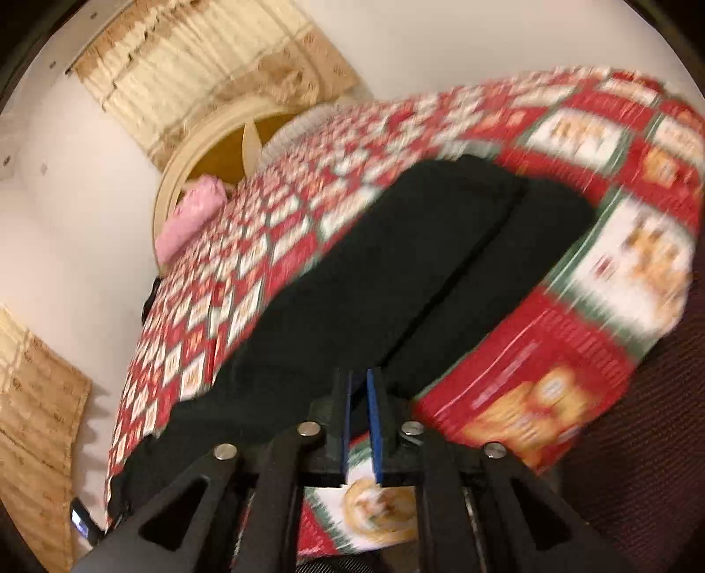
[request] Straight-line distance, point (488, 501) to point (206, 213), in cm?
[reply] 162.7cm
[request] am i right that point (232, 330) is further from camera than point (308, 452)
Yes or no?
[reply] yes
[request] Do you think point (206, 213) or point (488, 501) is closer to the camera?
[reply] point (488, 501)
